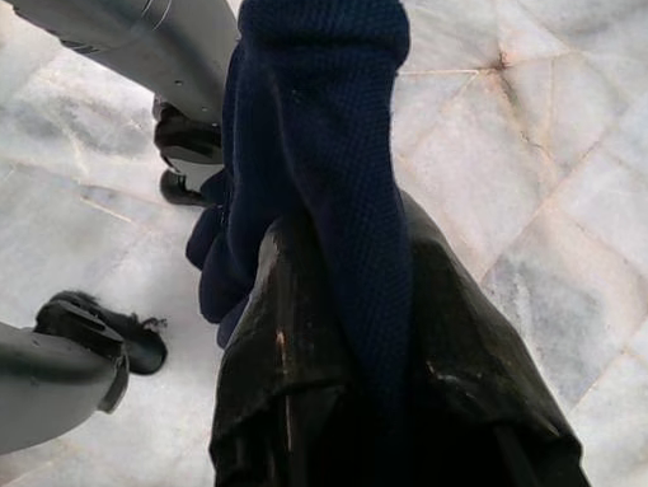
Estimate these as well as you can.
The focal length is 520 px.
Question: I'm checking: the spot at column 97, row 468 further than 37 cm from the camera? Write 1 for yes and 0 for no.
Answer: 1

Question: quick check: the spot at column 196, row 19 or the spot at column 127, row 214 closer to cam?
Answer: The spot at column 196, row 19

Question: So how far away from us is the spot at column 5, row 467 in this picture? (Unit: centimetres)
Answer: 67.9 cm

